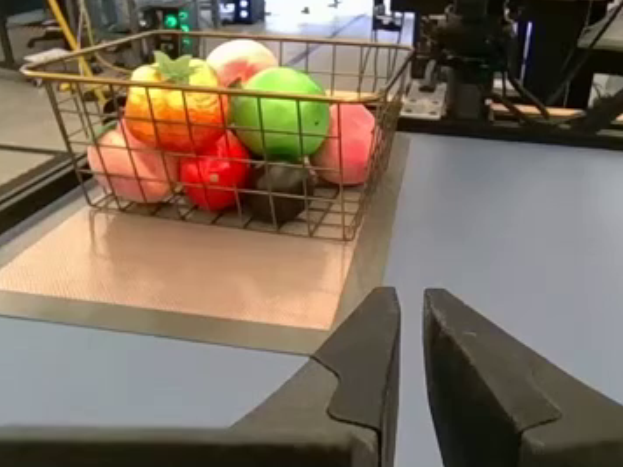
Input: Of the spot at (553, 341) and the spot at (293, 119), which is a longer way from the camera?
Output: The spot at (293, 119)
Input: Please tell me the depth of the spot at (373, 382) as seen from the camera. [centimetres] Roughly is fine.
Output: 7 centimeters
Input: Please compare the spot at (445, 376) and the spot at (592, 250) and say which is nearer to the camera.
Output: The spot at (445, 376)
